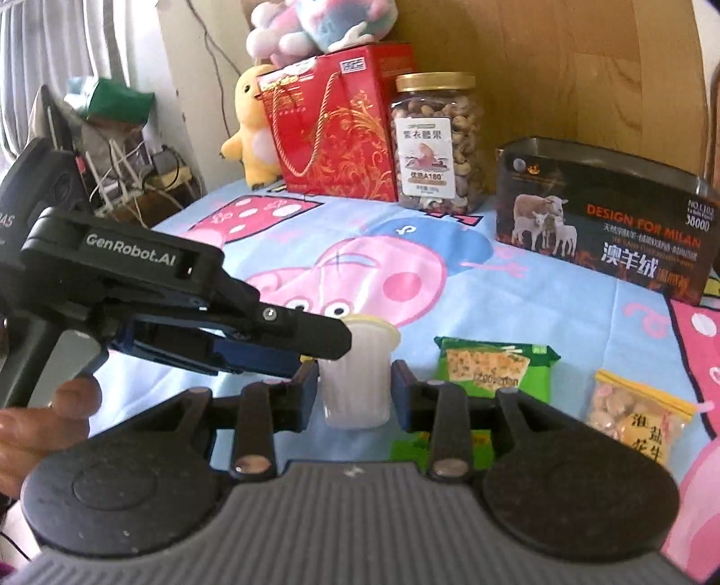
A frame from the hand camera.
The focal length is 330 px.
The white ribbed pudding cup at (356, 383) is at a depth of 13 cm.
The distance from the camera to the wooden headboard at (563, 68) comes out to 27 cm.
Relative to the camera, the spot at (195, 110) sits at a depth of 62 cm.
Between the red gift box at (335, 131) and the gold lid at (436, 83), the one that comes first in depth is the gold lid.
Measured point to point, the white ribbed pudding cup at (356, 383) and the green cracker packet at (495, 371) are 7 cm apart.
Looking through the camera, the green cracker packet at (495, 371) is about 15 cm away.
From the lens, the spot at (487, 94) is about 36 cm away.
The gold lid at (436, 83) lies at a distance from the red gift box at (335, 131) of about 14 cm.
